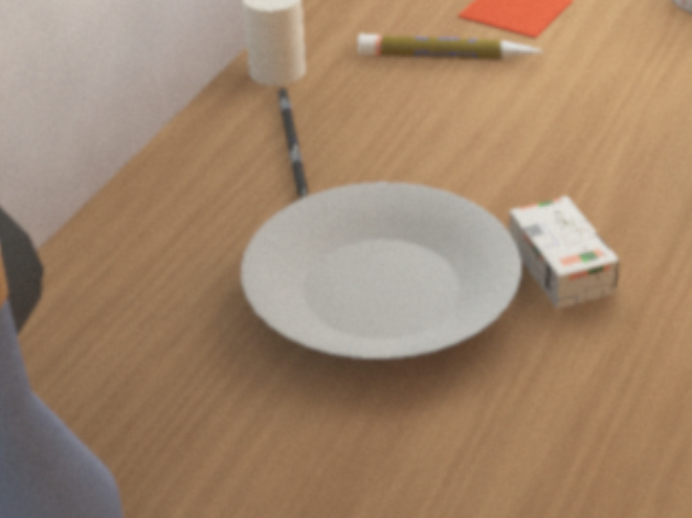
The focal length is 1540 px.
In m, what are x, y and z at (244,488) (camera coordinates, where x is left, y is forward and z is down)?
(0.052, 0.797, 0.117)

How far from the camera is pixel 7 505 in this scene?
19.69 inches

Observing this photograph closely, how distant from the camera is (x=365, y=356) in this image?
84.0cm

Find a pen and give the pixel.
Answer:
(293, 143)

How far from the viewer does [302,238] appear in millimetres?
940

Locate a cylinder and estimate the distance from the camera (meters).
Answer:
(275,34), 1.075 meters

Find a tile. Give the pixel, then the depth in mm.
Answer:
[515, 9], 1169 mm

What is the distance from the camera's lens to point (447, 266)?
0.926 meters

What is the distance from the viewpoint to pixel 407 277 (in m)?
0.919

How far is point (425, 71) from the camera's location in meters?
1.109

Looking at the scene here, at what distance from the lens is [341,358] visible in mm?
871

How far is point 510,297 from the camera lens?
87.4 centimetres
